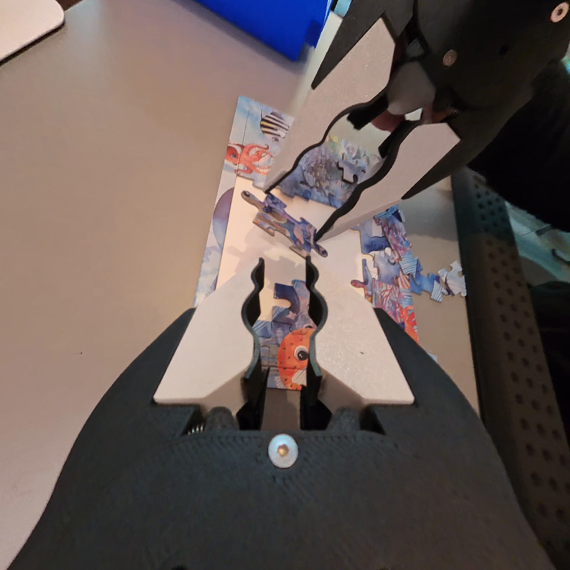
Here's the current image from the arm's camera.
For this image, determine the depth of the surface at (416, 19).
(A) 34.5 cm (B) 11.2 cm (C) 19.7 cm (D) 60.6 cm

B

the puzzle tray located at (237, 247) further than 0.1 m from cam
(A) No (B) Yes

B

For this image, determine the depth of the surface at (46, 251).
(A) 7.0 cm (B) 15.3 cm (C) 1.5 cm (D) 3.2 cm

B

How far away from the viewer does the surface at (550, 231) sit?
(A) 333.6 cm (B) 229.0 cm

B

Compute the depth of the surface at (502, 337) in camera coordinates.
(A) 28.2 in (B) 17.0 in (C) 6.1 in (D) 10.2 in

D

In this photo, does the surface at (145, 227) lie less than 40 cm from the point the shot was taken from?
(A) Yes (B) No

A

